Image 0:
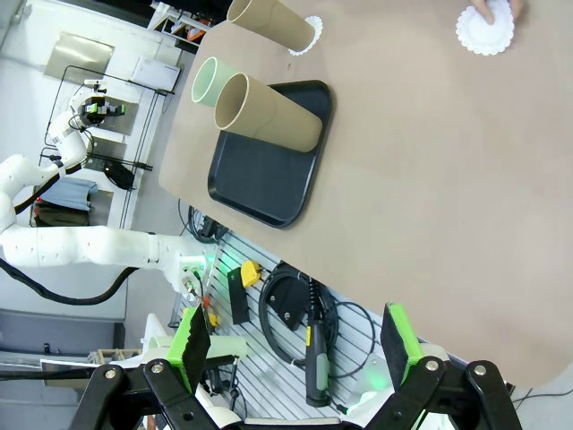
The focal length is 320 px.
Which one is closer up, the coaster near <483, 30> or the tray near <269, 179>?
coaster
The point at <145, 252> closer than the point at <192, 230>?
Yes
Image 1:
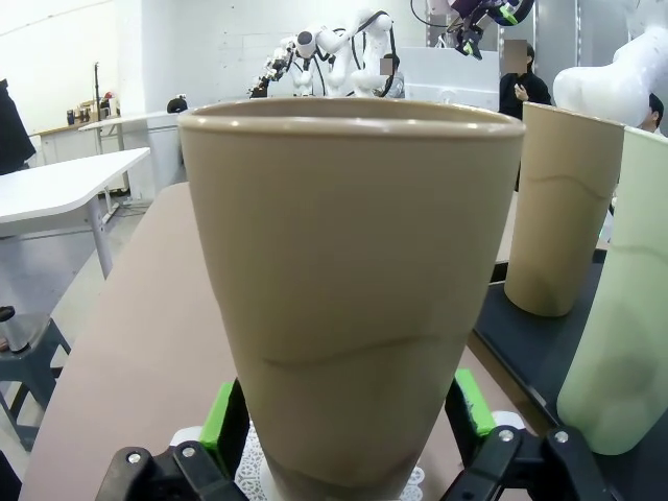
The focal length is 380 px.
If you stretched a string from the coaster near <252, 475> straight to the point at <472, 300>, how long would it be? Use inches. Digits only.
5.4
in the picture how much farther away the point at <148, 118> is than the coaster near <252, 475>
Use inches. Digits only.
103.0
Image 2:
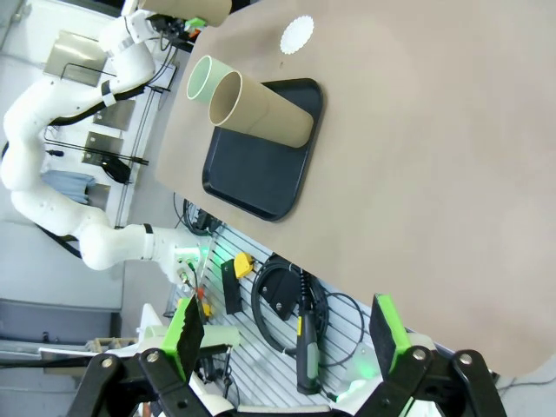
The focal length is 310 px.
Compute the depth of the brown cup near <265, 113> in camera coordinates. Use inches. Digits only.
17.0
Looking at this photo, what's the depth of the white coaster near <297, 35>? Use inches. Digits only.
22.6
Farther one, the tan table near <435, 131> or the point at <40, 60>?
point at <40, 60>
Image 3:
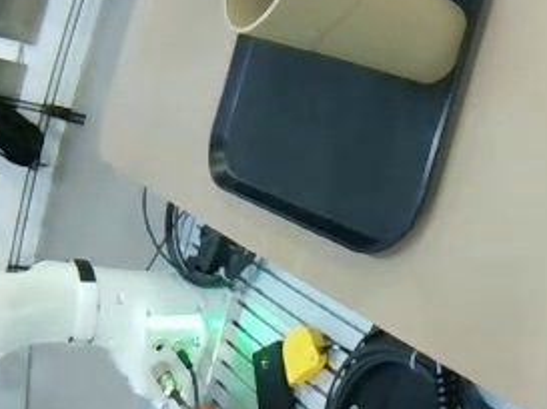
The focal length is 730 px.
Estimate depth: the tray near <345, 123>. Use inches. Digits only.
23.7
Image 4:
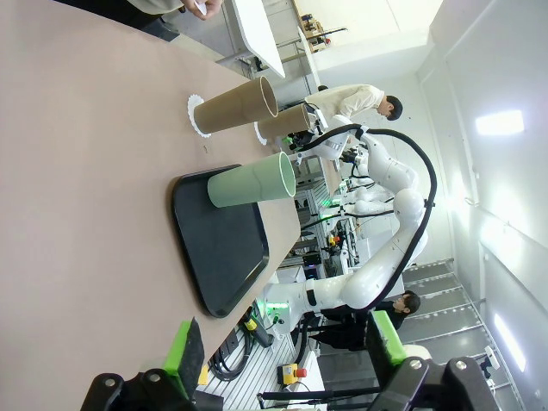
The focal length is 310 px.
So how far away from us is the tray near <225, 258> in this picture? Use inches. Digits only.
24.3
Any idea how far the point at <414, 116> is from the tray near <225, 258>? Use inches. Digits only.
199.4
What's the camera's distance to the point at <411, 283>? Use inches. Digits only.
196.2
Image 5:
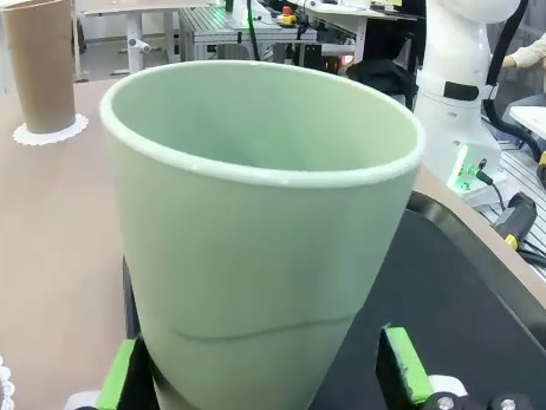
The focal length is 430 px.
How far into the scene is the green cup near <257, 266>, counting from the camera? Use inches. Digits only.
3.5
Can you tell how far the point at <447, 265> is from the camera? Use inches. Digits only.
12.1
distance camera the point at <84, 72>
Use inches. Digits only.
140.6
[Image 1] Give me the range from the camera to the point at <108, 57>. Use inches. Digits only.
132.7
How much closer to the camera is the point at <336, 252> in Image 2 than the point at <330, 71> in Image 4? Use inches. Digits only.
135.6
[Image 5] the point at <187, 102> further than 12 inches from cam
No
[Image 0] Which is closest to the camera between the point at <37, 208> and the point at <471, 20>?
point at <471, 20>
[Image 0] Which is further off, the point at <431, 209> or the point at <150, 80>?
point at <150, 80>
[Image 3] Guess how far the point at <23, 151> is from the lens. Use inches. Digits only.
164.2
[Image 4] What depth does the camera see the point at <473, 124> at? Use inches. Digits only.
127.6
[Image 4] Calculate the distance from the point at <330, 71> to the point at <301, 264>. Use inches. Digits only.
104.2
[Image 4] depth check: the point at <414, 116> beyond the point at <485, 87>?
Yes
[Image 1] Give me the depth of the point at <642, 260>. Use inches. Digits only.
4.6
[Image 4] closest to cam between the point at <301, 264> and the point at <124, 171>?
point at <124, 171>
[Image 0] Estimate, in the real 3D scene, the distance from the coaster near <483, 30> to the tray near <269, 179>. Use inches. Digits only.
17.2
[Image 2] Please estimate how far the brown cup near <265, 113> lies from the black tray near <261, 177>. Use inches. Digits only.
6.9
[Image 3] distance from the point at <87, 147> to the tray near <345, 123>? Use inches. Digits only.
143.1
